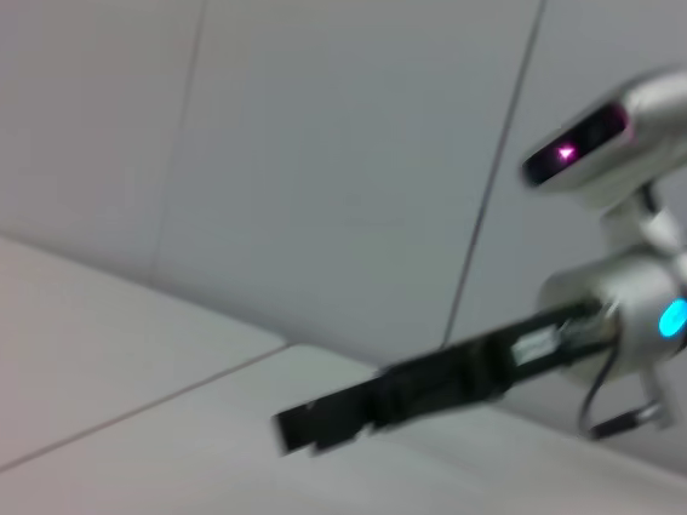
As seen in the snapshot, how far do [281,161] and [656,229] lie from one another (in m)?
0.518

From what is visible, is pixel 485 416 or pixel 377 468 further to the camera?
pixel 485 416

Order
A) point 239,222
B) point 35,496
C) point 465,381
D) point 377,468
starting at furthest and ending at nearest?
point 239,222 > point 377,468 > point 35,496 > point 465,381

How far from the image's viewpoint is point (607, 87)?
0.757m

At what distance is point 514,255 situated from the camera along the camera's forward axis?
0.798 meters

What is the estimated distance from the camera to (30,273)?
0.855 meters

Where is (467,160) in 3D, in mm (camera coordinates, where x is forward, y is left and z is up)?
(806, -133, 105)

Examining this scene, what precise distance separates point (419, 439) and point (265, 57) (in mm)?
475

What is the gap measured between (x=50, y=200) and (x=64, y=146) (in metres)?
0.075

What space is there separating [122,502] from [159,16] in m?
0.641

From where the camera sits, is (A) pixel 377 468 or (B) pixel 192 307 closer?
(A) pixel 377 468

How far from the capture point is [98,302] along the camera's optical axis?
0.814 m

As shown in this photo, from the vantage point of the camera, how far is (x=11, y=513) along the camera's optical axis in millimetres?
406

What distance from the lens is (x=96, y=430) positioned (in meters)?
0.524

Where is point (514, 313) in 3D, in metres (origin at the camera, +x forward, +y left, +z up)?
(0.803, -0.184, -0.060)

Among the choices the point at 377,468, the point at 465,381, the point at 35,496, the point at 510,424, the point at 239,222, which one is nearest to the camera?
the point at 465,381

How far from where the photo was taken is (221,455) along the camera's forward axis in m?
0.532

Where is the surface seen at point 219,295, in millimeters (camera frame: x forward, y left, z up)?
(909, 153, -47)

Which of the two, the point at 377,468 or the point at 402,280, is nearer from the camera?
the point at 377,468

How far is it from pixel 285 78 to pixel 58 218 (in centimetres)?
36.1

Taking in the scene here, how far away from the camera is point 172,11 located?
894 mm

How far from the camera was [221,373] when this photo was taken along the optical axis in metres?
0.689

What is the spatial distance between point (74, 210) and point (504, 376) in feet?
2.447
